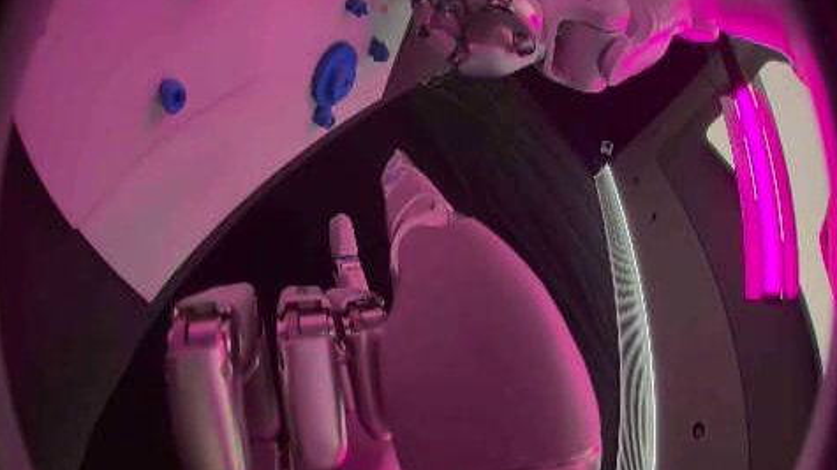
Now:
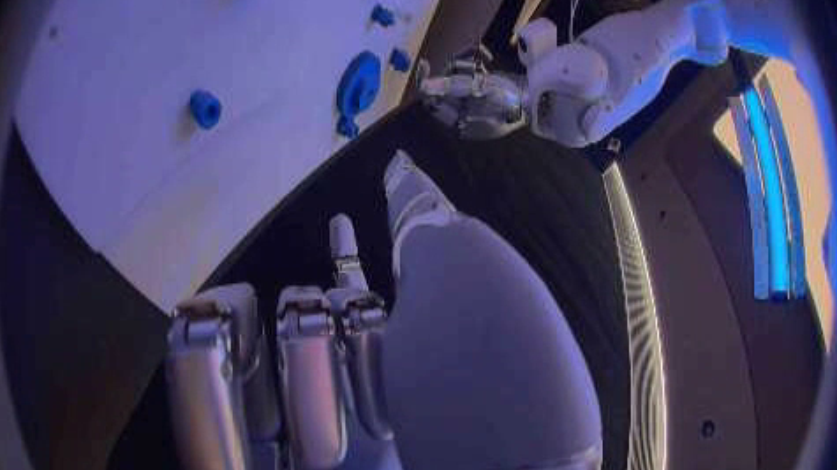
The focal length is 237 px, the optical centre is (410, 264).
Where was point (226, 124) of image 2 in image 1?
[193, 109]
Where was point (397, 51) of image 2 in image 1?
[376, 42]
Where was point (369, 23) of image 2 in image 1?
[342, 13]
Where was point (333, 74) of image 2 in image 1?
[306, 64]
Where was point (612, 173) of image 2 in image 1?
[604, 176]
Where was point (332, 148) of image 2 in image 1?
[309, 138]
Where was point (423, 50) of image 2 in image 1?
[406, 40]
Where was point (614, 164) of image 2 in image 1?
[606, 167]
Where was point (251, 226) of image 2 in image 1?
[226, 212]
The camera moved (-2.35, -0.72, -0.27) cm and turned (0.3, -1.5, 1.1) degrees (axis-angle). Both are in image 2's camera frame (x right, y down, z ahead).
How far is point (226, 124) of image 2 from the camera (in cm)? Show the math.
Same point in image 1: (193, 109)
Lens distortion: too large to triangulate
Depth ≈ 10.5 cm
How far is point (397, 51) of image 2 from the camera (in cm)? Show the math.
Same point in image 1: (376, 42)
Lens distortion: too large to triangulate
Depth ≈ 23.9 cm
